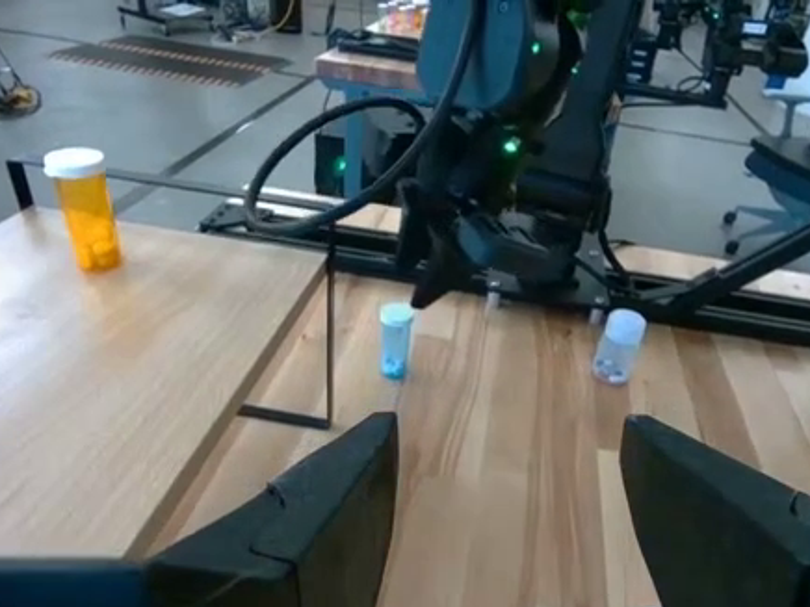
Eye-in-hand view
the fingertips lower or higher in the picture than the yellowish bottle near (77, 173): Lower.
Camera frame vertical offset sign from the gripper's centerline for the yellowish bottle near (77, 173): Up.
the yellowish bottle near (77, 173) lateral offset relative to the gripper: Left: 8.2 inches.
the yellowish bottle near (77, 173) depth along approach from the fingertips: 8.4 inches.
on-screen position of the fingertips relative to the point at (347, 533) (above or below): Above.
